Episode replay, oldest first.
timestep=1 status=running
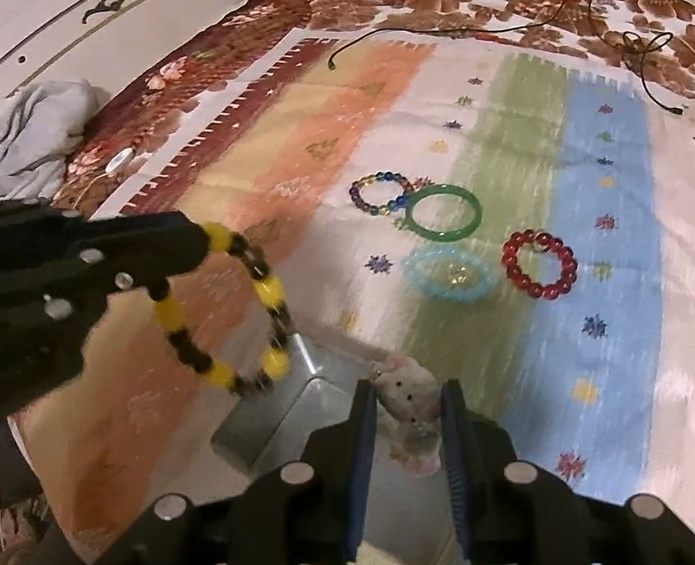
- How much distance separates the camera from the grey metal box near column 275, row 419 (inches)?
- 10.9 in
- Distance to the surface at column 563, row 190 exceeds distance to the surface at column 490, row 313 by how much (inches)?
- 2.5 in
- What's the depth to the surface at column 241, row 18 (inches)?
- 32.4 in
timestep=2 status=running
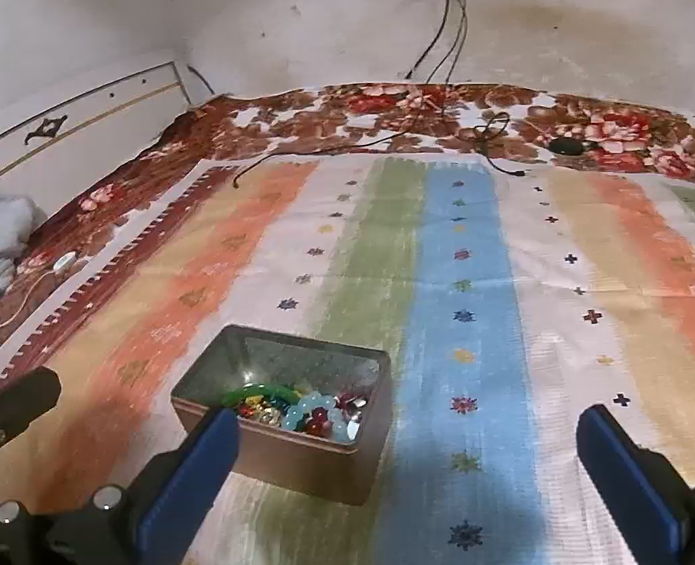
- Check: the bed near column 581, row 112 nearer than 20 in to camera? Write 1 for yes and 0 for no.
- 0
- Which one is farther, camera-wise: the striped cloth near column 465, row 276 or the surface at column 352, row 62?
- the surface at column 352, row 62
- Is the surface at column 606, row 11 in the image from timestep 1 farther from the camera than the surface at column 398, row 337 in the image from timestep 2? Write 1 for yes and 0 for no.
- 1
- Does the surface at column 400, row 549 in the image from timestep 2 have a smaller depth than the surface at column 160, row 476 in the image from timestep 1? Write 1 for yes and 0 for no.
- 1
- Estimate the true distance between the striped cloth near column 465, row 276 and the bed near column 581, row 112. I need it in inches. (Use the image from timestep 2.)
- 28.8 in
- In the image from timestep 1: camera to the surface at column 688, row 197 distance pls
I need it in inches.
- 13.4 in
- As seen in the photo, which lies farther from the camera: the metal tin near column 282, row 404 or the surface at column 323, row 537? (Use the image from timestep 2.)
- the metal tin near column 282, row 404
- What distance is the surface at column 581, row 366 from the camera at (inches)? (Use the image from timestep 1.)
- 10.7 in
